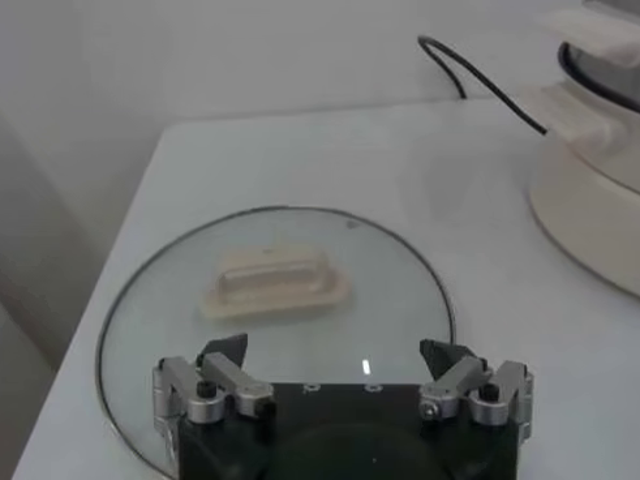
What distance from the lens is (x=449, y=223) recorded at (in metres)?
0.437

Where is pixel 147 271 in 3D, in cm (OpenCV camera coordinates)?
(-15.7, 2.9, 38.8)

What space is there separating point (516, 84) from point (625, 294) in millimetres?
416

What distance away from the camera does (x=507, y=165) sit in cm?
51.6

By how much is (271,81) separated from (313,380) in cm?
45.2

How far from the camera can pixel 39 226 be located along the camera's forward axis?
70.7cm

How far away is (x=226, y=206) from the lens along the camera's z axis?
1.538ft

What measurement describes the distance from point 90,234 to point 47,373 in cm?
26.6

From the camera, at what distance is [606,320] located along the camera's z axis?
0.339m

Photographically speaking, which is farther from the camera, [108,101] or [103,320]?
[108,101]

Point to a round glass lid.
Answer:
(284, 248)

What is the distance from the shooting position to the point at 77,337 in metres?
0.342

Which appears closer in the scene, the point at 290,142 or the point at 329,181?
the point at 329,181

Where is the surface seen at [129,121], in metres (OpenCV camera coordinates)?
(-0.279, -0.172, 0.620)

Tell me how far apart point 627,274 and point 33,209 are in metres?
0.798

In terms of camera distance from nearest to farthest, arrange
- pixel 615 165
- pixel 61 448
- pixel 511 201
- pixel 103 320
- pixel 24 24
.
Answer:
pixel 61 448 → pixel 615 165 → pixel 103 320 → pixel 511 201 → pixel 24 24

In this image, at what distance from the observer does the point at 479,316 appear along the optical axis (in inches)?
13.67

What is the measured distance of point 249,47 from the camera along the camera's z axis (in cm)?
57.8
